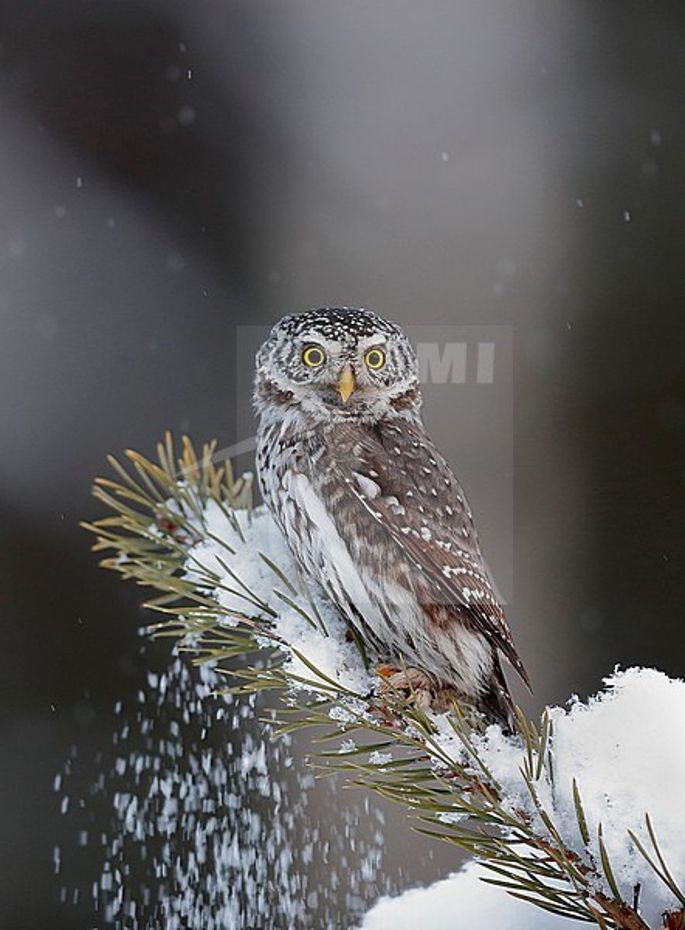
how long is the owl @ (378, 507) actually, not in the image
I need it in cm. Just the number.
16.3
